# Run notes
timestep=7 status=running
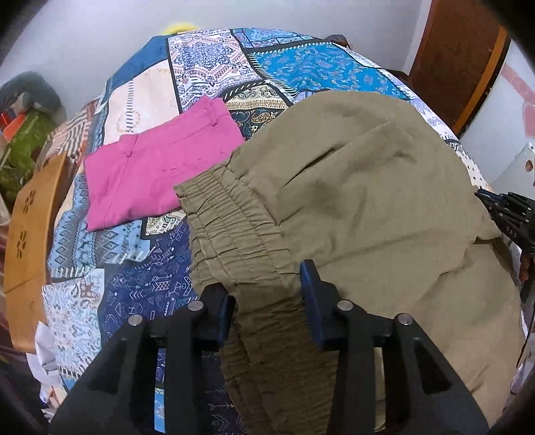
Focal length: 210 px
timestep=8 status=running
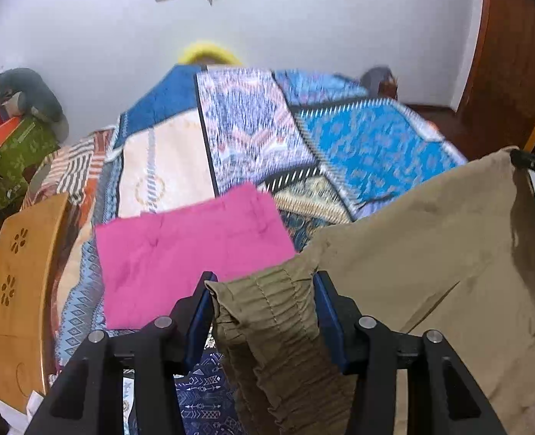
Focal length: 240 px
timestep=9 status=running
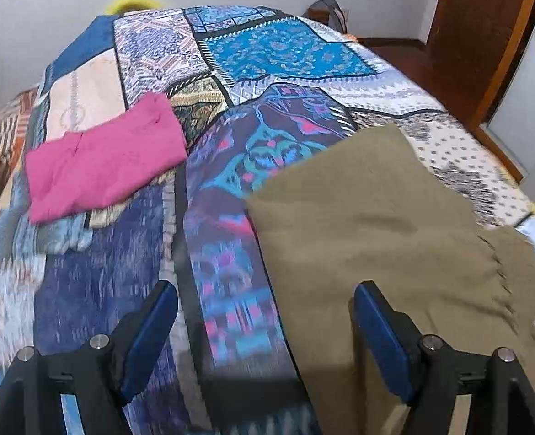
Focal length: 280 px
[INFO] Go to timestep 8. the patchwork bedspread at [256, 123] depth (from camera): 39.0 cm
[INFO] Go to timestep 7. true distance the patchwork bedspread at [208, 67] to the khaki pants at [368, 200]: 40.2 cm
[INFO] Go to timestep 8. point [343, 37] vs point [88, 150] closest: point [88, 150]
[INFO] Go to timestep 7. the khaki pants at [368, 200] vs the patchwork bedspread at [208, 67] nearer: the khaki pants
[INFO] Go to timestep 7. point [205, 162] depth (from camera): 24.1 cm
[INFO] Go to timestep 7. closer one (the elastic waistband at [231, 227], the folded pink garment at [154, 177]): the elastic waistband
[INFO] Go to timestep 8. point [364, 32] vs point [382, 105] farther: point [364, 32]
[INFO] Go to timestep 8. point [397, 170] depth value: 31.0 cm
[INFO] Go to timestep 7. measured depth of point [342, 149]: 13.6 cm
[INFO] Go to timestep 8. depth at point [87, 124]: 101.3 cm
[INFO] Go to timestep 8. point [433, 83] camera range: 135.2 cm
